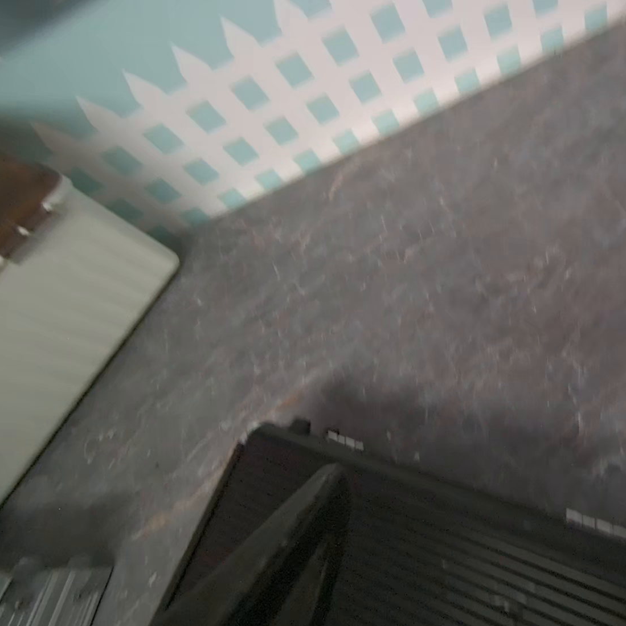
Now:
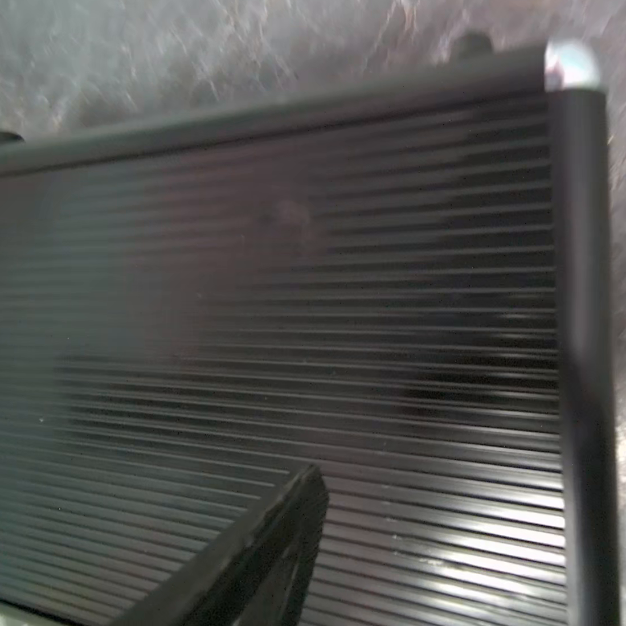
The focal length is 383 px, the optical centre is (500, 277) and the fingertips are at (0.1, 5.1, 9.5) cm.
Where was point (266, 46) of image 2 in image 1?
[474, 404]
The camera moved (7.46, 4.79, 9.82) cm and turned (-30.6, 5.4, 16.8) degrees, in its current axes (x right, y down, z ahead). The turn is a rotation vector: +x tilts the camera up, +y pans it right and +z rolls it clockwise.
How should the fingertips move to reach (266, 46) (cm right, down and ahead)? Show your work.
In image 1: (474, 404)
Lens distortion: small
With the camera's turn undone = (474, 404) rotated by (30.6, -5.4, -16.8) degrees = (446, 204)
Parallax in x = 446 − 266 = 180 px
Pixels from centre = 446 − 500 = -54 px
Depth = (focal length × move right − pixels from centre × move ahead) ÷ parallax = (383 × 7.46 − (-54) × 9.82) ÷ 180 = (2857.18 − (-530.28)) ÷ 180 = 3387.46 ÷ 180 = 18.8 cm
Right of the camera ≈ -11.5 cm
Down from the camera ≈ -10.6 cm
Offset = (right, down, depth) − fingertips = (-11.5, -10.6, 18.8) − (0.1, 5.1, 9.5) = (-11.6, -15.7, 9.3) cm
Would the fingertips close on that exact spot? no
